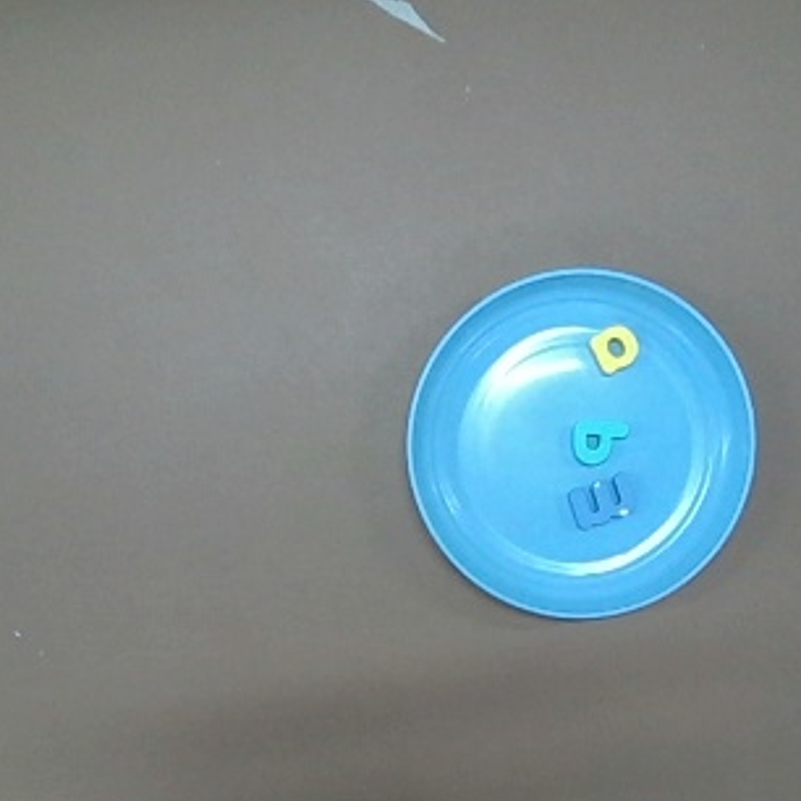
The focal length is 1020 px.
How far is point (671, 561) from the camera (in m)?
0.584
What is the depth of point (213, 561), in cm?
60.0
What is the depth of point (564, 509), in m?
0.588
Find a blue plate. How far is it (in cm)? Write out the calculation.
Position in the image: (582, 482)
Edges: (409, 443), (755, 443)
Size in the image = 755 - 409 = 346 px
Actual size ~ 19.5 cm
Distance from the camera = focal length * actual size / size in the image = 1020 * 19.5 / 346 = 57.5 cm
